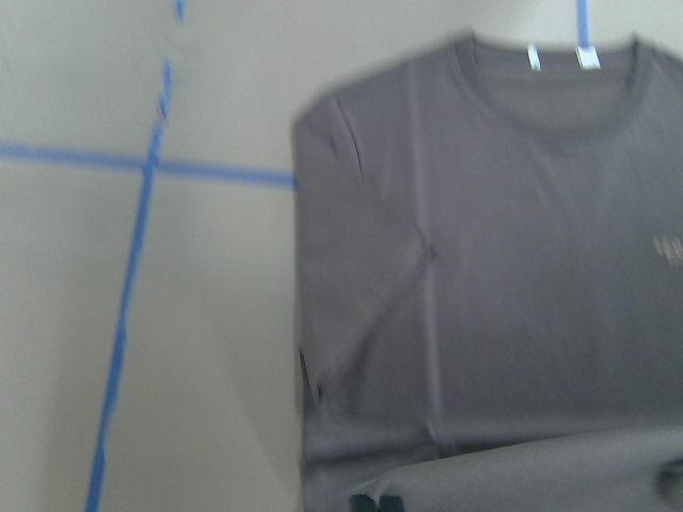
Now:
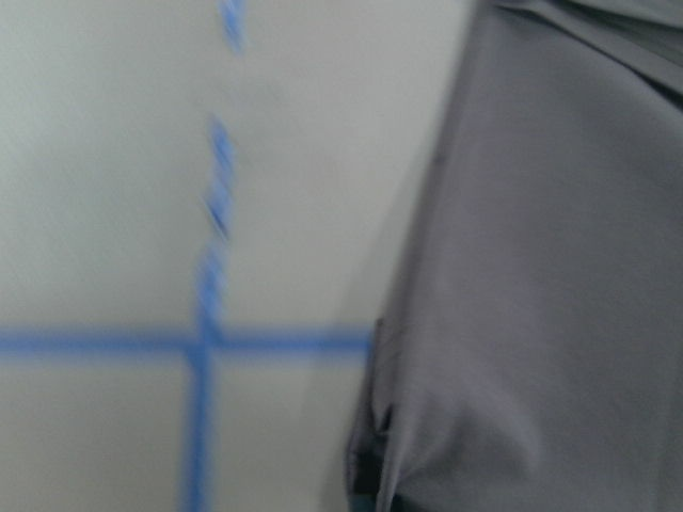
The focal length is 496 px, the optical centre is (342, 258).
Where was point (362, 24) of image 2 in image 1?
out of view
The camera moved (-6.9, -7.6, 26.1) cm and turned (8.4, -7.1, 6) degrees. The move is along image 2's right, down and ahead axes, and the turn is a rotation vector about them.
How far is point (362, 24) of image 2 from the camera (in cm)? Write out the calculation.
Same point in image 1: out of view, so can't triangulate
Depth by eye ≈ 26.0 cm
